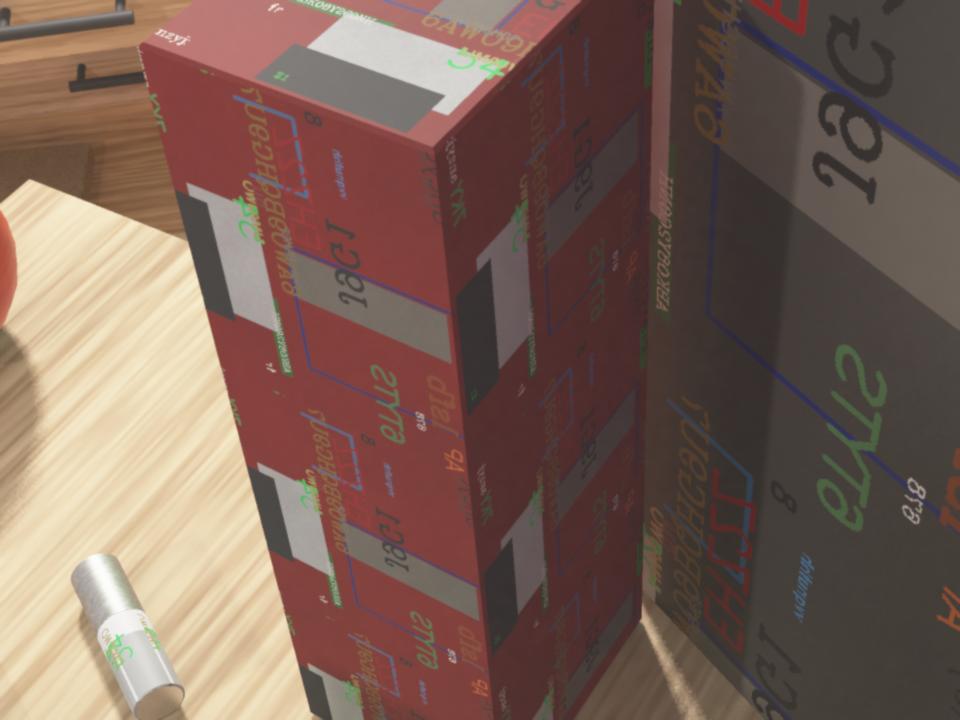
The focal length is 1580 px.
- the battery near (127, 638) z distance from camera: 41.9 centimetres
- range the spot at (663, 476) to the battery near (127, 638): 14.8 centimetres
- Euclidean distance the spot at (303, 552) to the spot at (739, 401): 10.2 centimetres
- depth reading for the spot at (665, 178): 32.6 centimetres
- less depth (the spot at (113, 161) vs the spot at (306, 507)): the spot at (306, 507)
